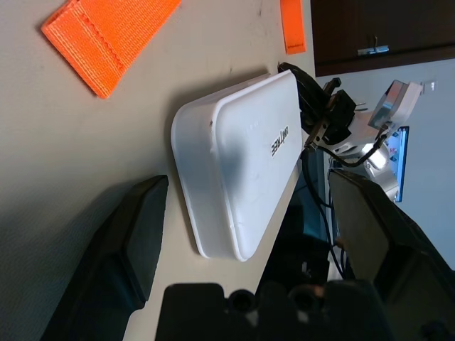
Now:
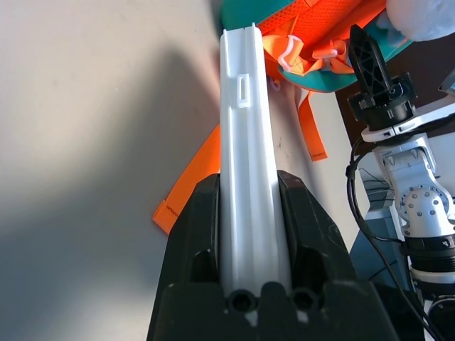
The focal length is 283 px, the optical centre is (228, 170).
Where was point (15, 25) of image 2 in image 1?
out of view
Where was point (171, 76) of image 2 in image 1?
out of view
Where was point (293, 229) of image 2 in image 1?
on the gripper
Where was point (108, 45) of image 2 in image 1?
out of view
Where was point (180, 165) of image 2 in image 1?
out of view
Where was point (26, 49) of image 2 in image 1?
out of view
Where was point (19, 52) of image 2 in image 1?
out of view
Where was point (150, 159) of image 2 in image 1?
out of view
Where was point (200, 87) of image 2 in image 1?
out of view
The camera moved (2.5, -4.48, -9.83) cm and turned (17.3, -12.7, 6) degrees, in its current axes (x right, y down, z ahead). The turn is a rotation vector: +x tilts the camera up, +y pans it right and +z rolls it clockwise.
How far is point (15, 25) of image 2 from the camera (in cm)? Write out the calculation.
Same point in image 1: out of view, so can't triangulate
Estimated depth ≈ 15.1 cm
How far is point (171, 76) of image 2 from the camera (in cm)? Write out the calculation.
Same point in image 1: out of view, so can't triangulate
Estimated depth ≈ 24.3 cm
